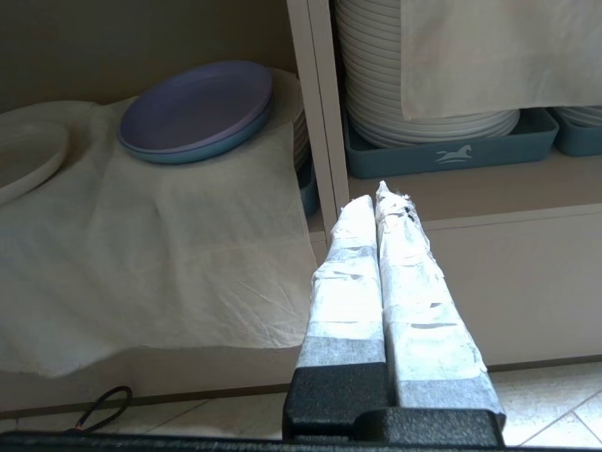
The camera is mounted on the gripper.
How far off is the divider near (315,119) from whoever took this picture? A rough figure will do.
0.36 m
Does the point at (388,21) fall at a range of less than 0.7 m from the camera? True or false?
true
